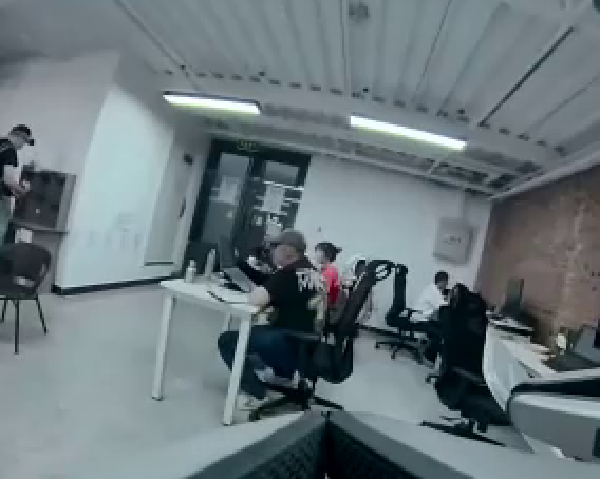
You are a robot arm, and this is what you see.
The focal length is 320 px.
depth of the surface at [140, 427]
Estimated at 147.2 cm.
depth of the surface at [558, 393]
Estimated at 15.8 cm.
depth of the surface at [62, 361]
Estimated at 184.3 cm.
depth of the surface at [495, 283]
Estimated at 371.6 cm.
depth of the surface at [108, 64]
Estimated at 309.5 cm.
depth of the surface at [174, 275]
Estimated at 525.6 cm.
